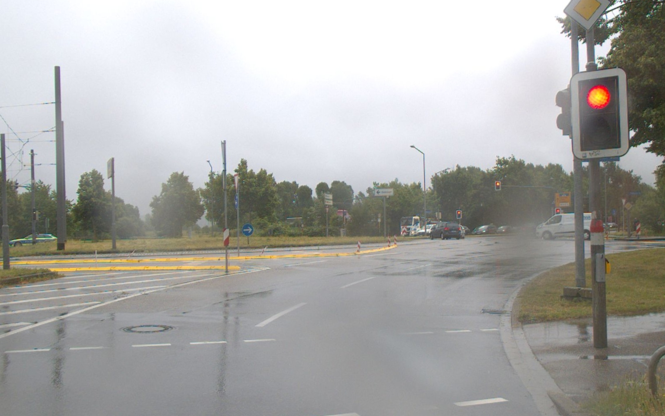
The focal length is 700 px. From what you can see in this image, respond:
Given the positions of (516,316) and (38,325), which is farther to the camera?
(516,316)

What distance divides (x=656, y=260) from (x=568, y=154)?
16.7 m

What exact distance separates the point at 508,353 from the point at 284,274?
12.1m

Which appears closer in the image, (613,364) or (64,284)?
(613,364)

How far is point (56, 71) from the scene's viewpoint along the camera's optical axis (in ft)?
114

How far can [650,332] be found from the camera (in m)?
9.16

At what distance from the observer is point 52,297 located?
1402 cm

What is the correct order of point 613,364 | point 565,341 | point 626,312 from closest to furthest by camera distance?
point 613,364 < point 565,341 < point 626,312

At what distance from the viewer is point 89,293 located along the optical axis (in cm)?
1475

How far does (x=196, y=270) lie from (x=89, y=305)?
8702mm

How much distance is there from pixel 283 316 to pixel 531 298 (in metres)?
4.60

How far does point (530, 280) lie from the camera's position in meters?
16.8

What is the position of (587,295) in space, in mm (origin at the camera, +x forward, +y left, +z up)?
(12186, -4459, -1452)

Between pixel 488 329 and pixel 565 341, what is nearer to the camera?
pixel 565 341

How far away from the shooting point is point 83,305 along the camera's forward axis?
12.8m

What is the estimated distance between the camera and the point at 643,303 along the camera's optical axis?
11.9 metres

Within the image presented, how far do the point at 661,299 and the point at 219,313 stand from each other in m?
12.4

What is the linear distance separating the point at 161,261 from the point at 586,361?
20733 millimetres

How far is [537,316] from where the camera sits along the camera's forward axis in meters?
10.9

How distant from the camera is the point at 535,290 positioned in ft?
45.7

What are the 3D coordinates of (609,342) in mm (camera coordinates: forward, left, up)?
(8378, -3346, -1546)

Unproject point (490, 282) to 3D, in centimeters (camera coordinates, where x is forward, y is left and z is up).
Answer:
(1715, -388, -173)

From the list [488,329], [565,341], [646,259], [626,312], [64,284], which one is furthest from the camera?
[646,259]
